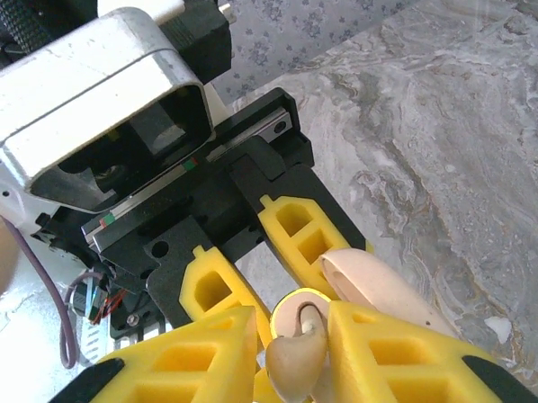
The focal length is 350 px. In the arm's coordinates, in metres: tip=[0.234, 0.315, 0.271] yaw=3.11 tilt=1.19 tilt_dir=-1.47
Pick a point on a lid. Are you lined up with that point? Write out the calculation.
Lid: at (379, 286)
Spot straight below the gripper: (304, 333)
Offset right in the image ≈ 0.024 m
Offset up in the image ≈ 0.006 m
Image right, in the arm's axes = (cos(yaw), sin(yaw)) = (cos(3.11), sin(3.11)) = (-1.000, 0.032)
Image up, in the arm's axes = (-sin(yaw), cos(yaw)) = (-0.032, -1.000)
Move = offset right × image right + offset up × image up = 0.024 × (-1.000, 0.032) + 0.006 × (-0.032, -1.000) = (-0.024, -0.005) m
New position = tip + move = (0.234, 0.315) + (-0.024, -0.005) = (0.210, 0.310) m
Distance to move = √((-0.024)² + (-0.005)²) = 0.025 m
Lined up (within 0.02 m)? 0.025 ≥ 0.02, so no
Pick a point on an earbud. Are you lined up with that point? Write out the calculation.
Earbud: at (295, 361)
Spot straight below the gripper: (304, 333)
Offset right in the image ≈ 0.001 m
Offset up in the image ≈ -0.011 m
Image right, in the arm's axes = (cos(yaw), sin(yaw)) = (cos(3.11), sin(3.11)) = (-1.000, 0.032)
Image up, in the arm's axes = (-sin(yaw), cos(yaw)) = (-0.032, -1.000)
Move = offset right × image right + offset up × image up = 0.001 × (-1.000, 0.032) + (-0.011) × (-0.032, -1.000) = (-0.001, 0.011) m
New position = tip + move = (0.234, 0.315) + (-0.001, 0.011) = (0.233, 0.326) m
Distance to move = √((-0.001)² + 0.011²) = 0.011 m
Lined up (within 0.02 m)? 0.011 < 0.02, so yes
